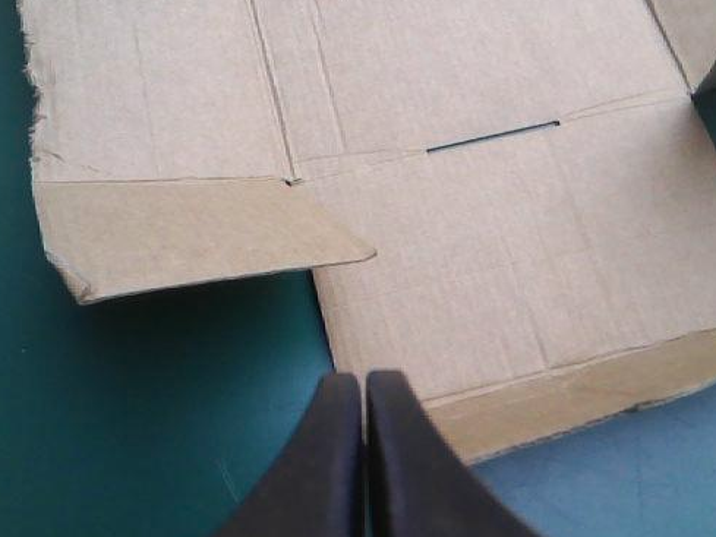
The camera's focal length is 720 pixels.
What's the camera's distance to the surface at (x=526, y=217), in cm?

29.5 centimeters.

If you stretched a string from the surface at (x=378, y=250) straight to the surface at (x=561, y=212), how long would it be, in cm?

7.7 centimeters.

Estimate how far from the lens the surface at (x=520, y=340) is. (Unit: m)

0.278 meters.

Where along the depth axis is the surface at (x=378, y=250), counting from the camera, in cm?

28.9 centimeters.

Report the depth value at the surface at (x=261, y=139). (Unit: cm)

30.6 centimeters.

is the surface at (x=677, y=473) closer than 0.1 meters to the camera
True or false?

False.

